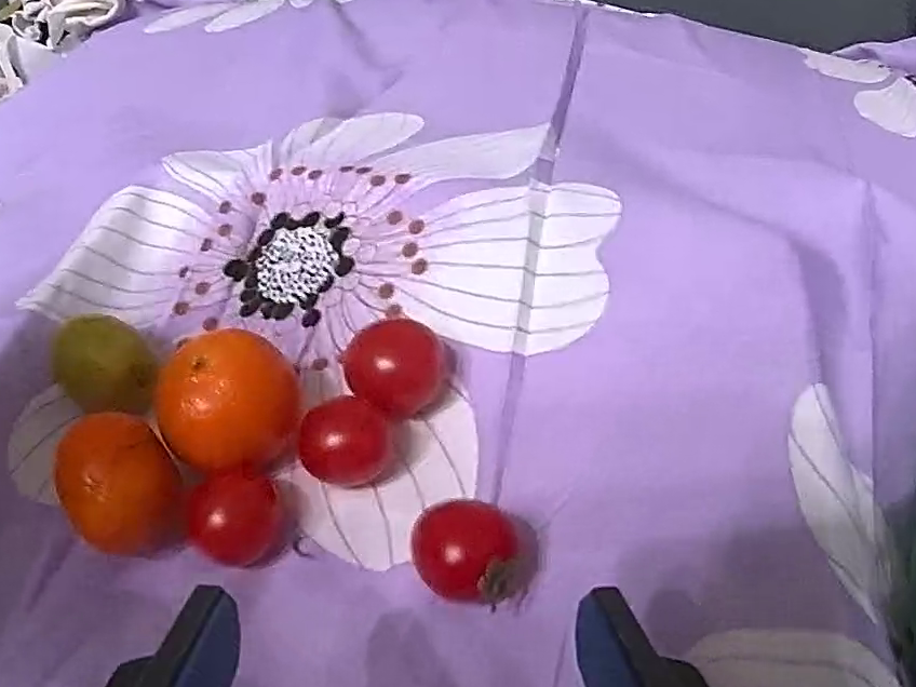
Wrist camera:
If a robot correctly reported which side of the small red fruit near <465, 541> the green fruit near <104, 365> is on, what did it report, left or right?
left
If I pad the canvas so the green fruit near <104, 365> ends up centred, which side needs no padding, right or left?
right
